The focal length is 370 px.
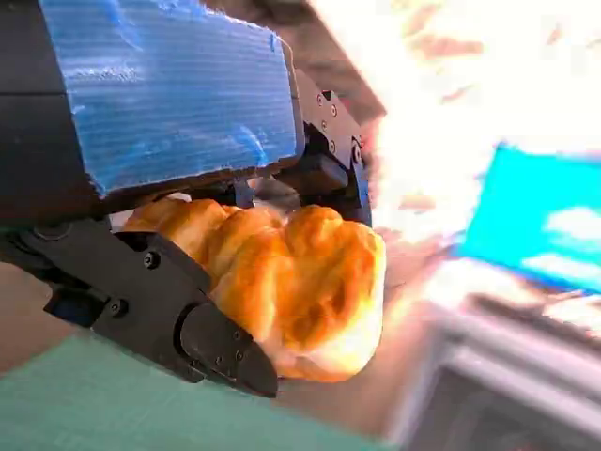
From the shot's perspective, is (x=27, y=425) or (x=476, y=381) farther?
(x=476, y=381)

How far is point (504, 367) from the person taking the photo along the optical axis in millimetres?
872

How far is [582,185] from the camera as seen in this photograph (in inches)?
35.98

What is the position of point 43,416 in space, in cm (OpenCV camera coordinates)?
(-20.2, 15.0, 28.9)

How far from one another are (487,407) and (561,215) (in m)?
0.550

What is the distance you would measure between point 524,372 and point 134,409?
0.866 meters

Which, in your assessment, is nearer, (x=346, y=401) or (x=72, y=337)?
(x=72, y=337)

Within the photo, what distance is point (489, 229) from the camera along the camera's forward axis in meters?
1.022

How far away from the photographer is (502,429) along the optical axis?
0.972m

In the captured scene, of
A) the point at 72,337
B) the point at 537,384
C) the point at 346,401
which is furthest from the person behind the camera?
the point at 346,401

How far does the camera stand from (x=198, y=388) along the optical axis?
0.383 meters

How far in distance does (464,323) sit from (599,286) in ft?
1.073

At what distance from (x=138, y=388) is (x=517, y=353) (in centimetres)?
84.7

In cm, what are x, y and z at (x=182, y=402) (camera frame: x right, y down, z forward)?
(-11.4, 17.1, 35.7)

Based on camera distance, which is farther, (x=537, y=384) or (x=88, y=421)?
(x=537, y=384)

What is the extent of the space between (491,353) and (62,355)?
89.8cm

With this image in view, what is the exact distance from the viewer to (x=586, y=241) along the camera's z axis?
0.899 metres

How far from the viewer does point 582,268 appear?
90.0cm

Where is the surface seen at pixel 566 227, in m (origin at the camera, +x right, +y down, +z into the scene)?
(0.677, 0.000, 0.922)

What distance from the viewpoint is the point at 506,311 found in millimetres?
954

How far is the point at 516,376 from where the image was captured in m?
0.858

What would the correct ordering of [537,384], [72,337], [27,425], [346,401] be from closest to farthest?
[27,425], [72,337], [537,384], [346,401]

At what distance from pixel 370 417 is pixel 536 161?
1068mm
